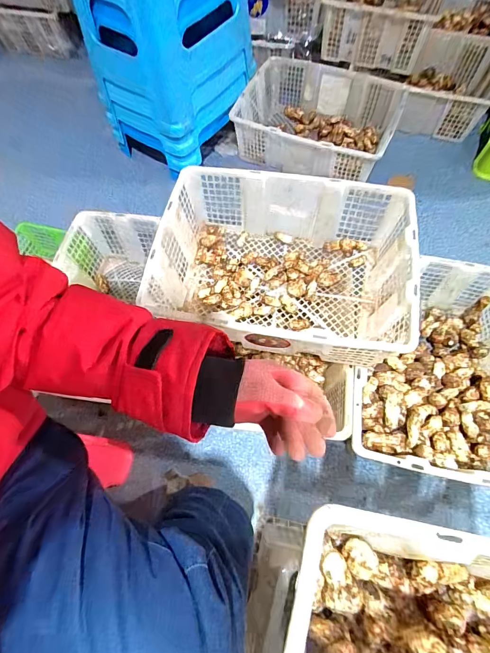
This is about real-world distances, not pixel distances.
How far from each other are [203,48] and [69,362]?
3.204 ft

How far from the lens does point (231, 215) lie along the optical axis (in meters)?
0.82

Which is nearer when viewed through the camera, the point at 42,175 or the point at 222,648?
the point at 222,648

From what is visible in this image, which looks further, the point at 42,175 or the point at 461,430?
the point at 42,175

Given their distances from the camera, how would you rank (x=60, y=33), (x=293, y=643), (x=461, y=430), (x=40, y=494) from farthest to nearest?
(x=60, y=33), (x=461, y=430), (x=40, y=494), (x=293, y=643)

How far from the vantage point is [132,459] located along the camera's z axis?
77.8 centimetres

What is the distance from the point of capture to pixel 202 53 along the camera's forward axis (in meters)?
0.92

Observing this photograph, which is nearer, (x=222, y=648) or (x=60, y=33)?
(x=222, y=648)

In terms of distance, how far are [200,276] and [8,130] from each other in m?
1.26

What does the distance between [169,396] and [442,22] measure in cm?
185.5

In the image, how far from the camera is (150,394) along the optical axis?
0.973 feet

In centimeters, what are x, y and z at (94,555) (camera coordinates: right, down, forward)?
(-13.3, 20.3, 30.9)

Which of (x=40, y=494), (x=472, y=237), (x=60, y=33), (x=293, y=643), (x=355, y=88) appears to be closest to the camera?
(x=293, y=643)

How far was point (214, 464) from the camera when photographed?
0.79 metres

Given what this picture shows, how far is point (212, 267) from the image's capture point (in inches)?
31.76

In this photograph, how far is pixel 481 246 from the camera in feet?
3.36

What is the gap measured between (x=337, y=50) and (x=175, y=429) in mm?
1255

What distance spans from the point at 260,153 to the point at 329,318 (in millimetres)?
699

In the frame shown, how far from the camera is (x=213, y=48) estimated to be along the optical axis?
0.95m

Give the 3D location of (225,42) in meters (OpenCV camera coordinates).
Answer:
(-0.055, -0.793, 0.973)

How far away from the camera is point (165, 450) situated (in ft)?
2.63

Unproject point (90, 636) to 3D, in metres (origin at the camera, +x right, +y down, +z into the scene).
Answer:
(-0.119, 0.239, 0.268)

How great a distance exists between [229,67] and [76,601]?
123.6 centimetres
